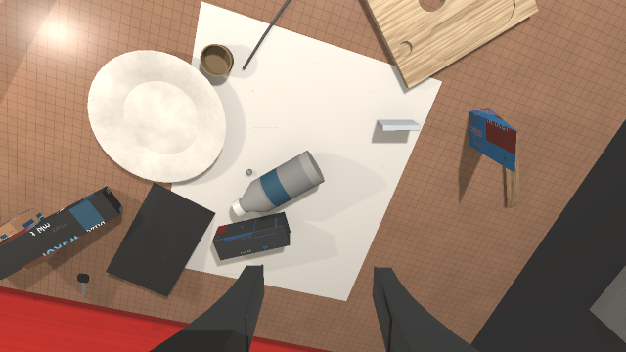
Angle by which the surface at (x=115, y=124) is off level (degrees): 21 degrees
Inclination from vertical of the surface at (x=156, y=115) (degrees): 90 degrees
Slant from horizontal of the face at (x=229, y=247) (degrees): 0 degrees
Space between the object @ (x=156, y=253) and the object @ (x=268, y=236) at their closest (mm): 16 mm
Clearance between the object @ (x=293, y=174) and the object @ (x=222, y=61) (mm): 159 mm
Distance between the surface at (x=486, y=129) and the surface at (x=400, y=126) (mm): 129 mm
